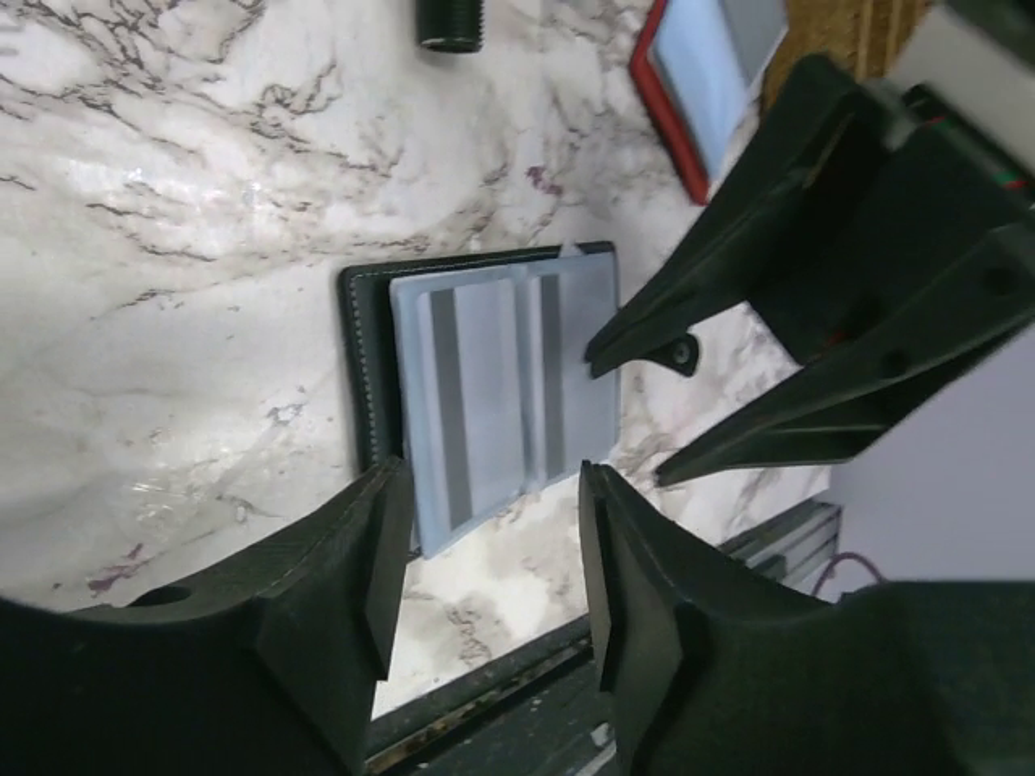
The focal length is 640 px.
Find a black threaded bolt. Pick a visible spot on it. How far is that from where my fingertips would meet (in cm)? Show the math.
Where the fingertips would meet: pixel (494, 476), depth ≈ 14.9 cm
Black threaded bolt: pixel (450, 25), depth ≈ 19.5 cm
Ahead = object depth − fingertip depth = 19.5 − 14.9 = 4.6 cm
Right of the fingertips ≈ -1.6 cm
Down from the fingertips ≈ -13.4 cm
Total distance = √(ahead² + right² + down²) = √(4.6² + (-1.6)² + (-13.4)²) = 14.3 cm
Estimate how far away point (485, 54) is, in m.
0.230
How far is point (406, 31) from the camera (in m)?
0.201
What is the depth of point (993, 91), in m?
0.167
